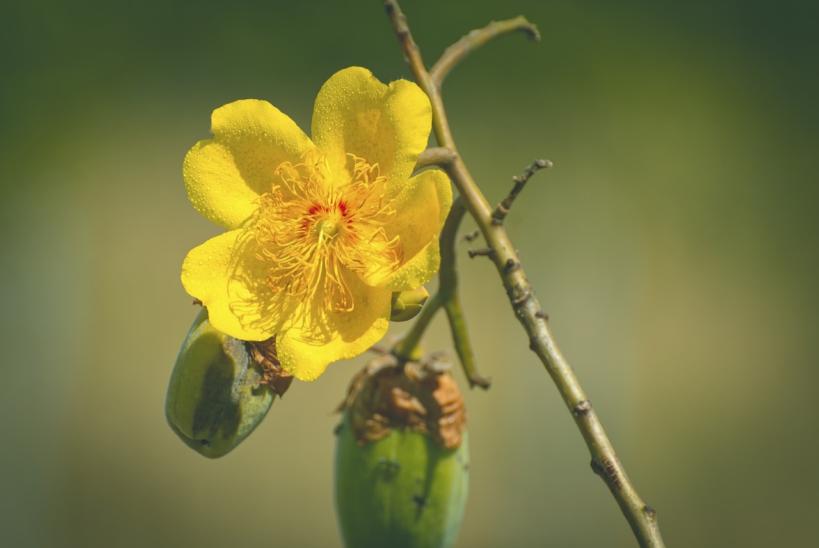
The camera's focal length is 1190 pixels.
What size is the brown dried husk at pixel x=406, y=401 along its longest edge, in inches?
1.9
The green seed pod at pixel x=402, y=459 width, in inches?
2.1
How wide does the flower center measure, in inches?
2.2
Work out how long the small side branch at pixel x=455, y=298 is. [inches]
2.8
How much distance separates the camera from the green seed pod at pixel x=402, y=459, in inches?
18.5
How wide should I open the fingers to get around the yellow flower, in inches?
3.9
